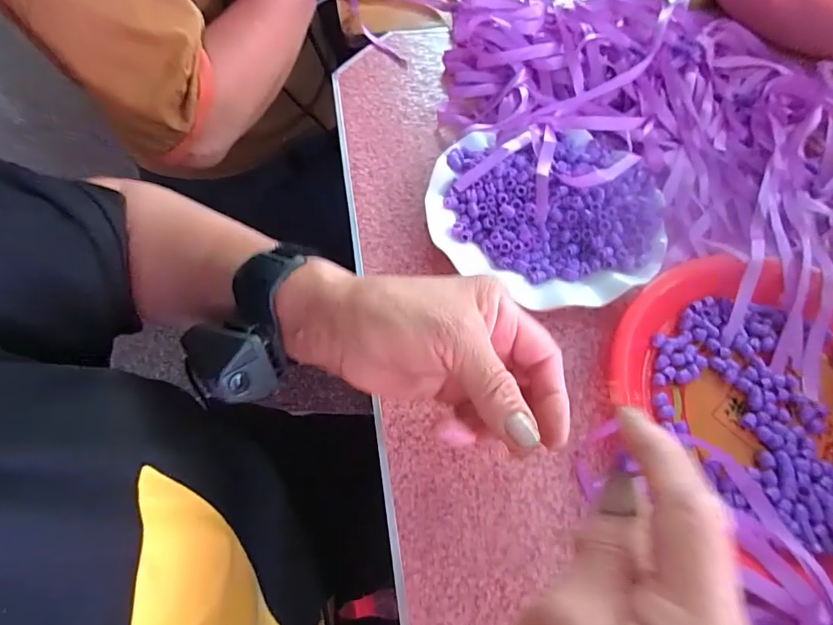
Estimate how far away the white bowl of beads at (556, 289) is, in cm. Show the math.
Opposite edges: (436, 161), (651, 280)
True span: about 19.6 cm
Span in pixels = sqrt((651 - 436)^2 + (280 - 161)^2) = 246 px
Focal length: about 440 px
Depth = focal length * true span / span in pixels = 440 * 19.6 / 246 = 35.1 cm
